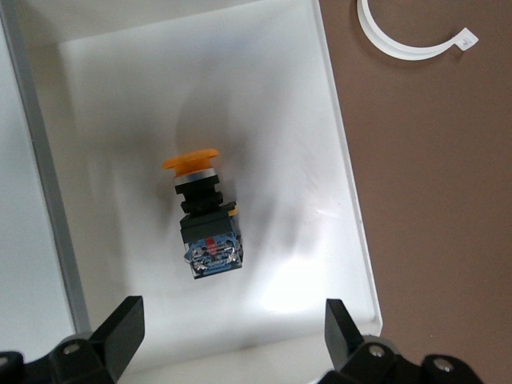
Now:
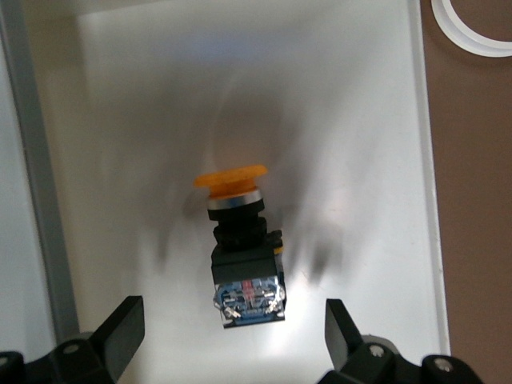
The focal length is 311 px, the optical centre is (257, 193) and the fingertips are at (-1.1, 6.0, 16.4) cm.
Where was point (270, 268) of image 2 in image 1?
[226, 226]
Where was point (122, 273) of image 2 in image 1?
[109, 250]
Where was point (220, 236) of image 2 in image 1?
[185, 205]
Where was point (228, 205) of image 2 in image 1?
[189, 179]
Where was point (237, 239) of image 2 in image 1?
[199, 206]
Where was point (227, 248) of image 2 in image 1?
[192, 214]
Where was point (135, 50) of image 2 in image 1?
[108, 67]
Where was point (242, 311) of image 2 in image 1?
[207, 263]
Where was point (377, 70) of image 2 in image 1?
[298, 72]
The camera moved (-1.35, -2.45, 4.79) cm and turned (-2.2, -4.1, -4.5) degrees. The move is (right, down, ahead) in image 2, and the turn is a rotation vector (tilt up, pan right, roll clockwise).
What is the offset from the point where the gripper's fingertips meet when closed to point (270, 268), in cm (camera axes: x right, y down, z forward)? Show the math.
Same point in image 1: (226, 226)
Lens distortion: small
With the camera's turn undone = (226, 226) rotated by (2.2, 4.1, 4.5) degrees = (246, 212)
Disparity in y = 212 - 268 = -56 px
Pixels from centre = 212 - 193 = 19 px
Depth = (focal length * move down - pixels from centre * move ahead) / disparity = (311 * (-2.45) - 19 * 4.79) / (-56) = (-761.95 - 91.01) / (-56) = -852.96 / (-56) = 15.2 cm
Right of the camera = (x - centre x) * depth / focal length = (270 - 257) * 15.2 / 311 = 0.6 cm
Down from the camera = (y - centre y) * depth / focal length = (268 - 193) * 15.2 / 311 = 3.7 cm
Offset = (right, down, depth) - fingertips = (0.6, 3.7, 15.2) - (-1.1, 6.0, 16.4) = (1.7, -2.3, -1.2) cm
Between the fingers? no
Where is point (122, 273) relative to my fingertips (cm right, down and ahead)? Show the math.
Same point in image 1: (109, 250)
Lens distortion: small
With the camera's turn undone = (109, 250) rotated by (2.2, 4.1, 4.5) degrees = (133, 226)
Disparity in y = 226 - 273 = -47 px
Pixels from centre = 226 - 193 = 33 px
Depth = (focal length * move down - pixels from centre * move ahead) / disparity = (311 * (-2.45) - 33 * 4.79) / (-47) = (-761.95 - 158.07) / (-47) = -920.02 / (-47) = 19.6 cm
Right of the camera ~ -8.7 cm
Down from the camera ~ 5.1 cm
Offset = (right, down, depth) - fingertips = (-8.7, 5.1, 19.6) - (-1.1, 6.0, 16.4) = (-7.6, -0.9, 3.2) cm
Between the fingers? no
